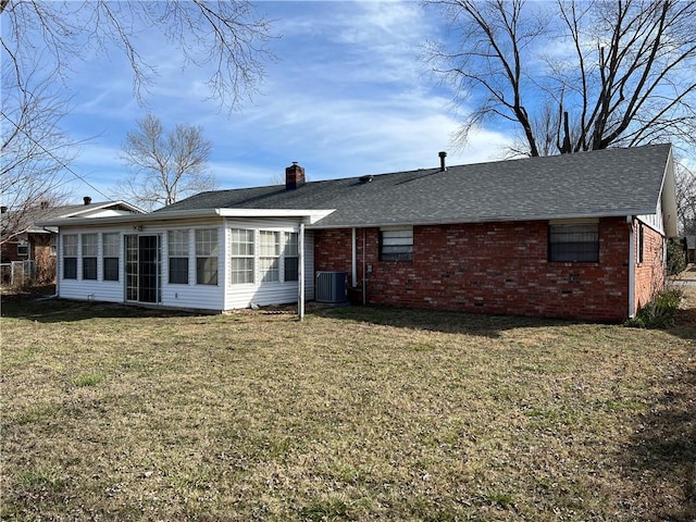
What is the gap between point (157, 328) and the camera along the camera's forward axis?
32.8ft

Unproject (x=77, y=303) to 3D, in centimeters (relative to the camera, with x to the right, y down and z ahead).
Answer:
(-810, 129, 1462)

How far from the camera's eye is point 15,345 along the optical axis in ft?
27.0

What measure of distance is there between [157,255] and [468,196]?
8656 millimetres

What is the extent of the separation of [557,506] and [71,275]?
16226mm

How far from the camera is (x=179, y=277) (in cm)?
1298

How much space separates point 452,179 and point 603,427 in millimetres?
11436

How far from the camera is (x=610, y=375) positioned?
249 inches

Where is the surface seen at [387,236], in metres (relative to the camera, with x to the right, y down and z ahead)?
(1.11, -0.68, 13.59)

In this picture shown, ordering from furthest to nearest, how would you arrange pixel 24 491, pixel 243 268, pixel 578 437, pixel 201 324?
1. pixel 243 268
2. pixel 201 324
3. pixel 578 437
4. pixel 24 491

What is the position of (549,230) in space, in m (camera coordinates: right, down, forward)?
(4.60, -0.71, 11.11)

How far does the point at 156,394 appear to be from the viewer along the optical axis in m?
5.45

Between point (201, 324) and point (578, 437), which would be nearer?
point (578, 437)

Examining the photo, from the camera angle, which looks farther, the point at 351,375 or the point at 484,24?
the point at 484,24

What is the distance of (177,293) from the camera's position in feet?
42.5

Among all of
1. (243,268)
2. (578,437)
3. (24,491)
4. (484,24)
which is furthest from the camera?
(484,24)

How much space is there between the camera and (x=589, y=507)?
312 cm

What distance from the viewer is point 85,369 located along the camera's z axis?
6.57m

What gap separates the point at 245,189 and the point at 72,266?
25.4 ft

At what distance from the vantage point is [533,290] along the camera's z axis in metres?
11.3

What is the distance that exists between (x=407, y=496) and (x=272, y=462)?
108cm

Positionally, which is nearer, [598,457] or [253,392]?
[598,457]

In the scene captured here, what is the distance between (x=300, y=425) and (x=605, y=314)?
8.38 m
